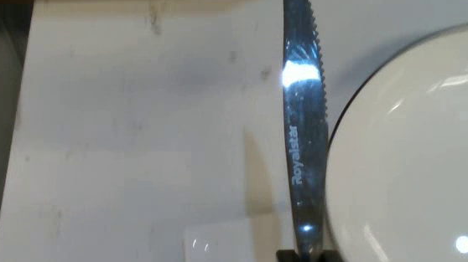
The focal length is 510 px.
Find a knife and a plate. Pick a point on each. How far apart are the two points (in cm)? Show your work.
Knife: at (302, 133), depth ≈ 17.1 cm
Plate: at (411, 183), depth ≈ 29.7 cm
Gap in the image plane ≈ 8.5 cm
Depth gap = 29.7 - 17.1 = 12.6 cm
Total distance = √(gap in the image plane² + depth gap²) = √(8.5² + 12.6²) = 15.2 cm
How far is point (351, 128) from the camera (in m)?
0.29
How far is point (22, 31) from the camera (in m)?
0.40
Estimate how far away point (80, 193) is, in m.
0.35
